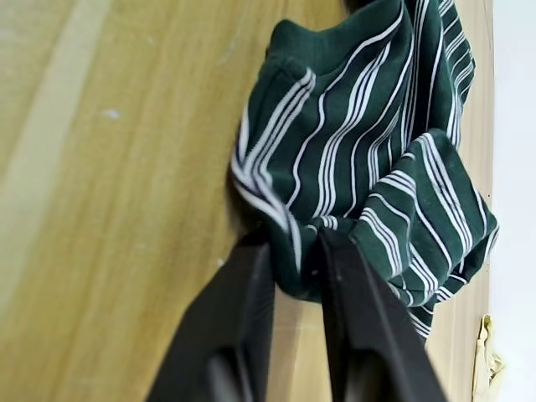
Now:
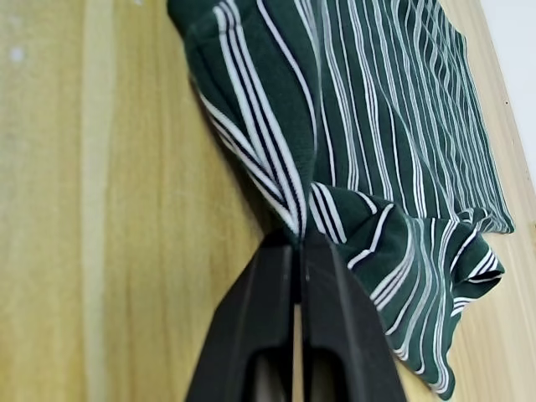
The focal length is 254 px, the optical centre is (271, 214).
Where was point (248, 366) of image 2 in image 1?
on the gripper
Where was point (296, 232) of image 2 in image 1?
on the gripper
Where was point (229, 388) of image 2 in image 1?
on the gripper
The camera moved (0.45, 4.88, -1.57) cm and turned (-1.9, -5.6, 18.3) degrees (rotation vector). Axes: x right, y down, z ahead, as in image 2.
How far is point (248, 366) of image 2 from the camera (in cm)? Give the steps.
Same point in image 1: it moves with the camera, so can't triangulate
Depth by eye ≈ 5.4 cm
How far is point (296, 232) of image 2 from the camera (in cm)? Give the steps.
Same point in image 1: it moves with the camera, so can't triangulate
Depth by eye ≈ 8.8 cm
